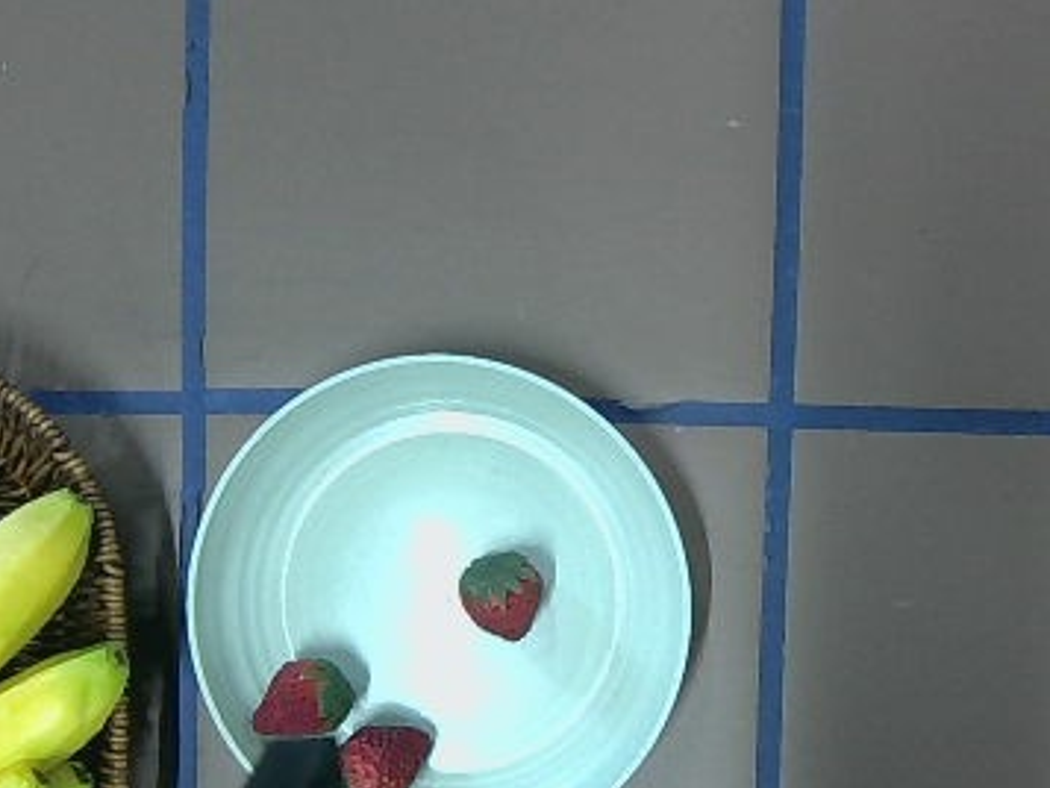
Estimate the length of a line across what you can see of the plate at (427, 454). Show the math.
Physical size ≈ 19.6 cm
Opposite edges: (235, 454), (646, 754)
Size in the image = sqrt((646 - 235)^2 + (754 - 454)^2) = 509 px
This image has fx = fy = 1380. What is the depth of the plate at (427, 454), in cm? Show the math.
Distance from the camera = focal length * physical size / size in the image = 1380 * 19.6 / 509 = 53.1 cm
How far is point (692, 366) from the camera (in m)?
0.54
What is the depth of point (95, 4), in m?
0.55
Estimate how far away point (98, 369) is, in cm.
55.5
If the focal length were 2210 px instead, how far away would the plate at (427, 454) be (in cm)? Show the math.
Distance from the camera = focal length * physical size / size in the image = 2210 * 19.6 / 509 = 85.1 cm
